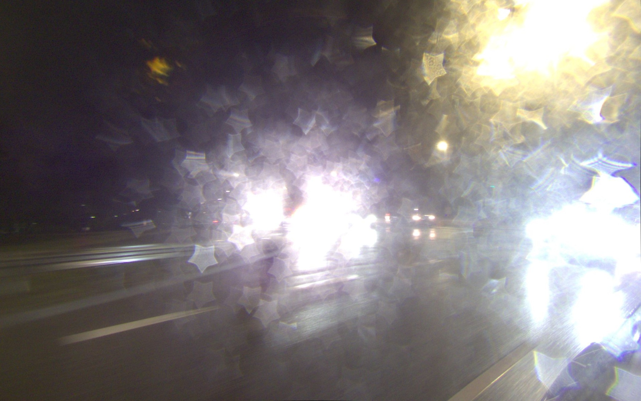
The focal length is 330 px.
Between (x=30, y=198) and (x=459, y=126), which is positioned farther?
(x=30, y=198)

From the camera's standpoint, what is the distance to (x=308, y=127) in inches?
659

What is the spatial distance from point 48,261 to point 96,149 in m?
89.6

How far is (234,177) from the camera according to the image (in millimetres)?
56330

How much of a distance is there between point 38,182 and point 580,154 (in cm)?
7378

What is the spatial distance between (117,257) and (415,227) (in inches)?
713

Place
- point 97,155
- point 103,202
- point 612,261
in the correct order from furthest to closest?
point 97,155 > point 103,202 > point 612,261

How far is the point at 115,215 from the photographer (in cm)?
7753

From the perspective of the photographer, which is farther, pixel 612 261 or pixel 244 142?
pixel 244 142

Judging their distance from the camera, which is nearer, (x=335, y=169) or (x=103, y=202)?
(x=103, y=202)

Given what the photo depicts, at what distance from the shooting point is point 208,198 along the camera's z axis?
249 ft

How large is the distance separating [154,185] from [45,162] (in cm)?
1909

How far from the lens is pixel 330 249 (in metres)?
9.76

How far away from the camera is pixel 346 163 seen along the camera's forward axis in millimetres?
56074

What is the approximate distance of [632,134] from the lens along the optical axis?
4457 centimetres

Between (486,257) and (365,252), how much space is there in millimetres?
3158

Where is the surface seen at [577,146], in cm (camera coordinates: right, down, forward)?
(3440, -640, 4366)

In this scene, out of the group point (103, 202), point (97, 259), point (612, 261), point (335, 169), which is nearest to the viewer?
point (97, 259)

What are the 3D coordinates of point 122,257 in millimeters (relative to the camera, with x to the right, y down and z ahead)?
(-3420, 1028, 5843)

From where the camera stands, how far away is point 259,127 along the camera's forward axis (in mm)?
16600

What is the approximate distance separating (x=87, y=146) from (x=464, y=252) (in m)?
92.7

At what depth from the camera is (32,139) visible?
6574cm

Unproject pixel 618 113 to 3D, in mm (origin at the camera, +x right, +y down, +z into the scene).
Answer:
(41973, -11162, 46094)
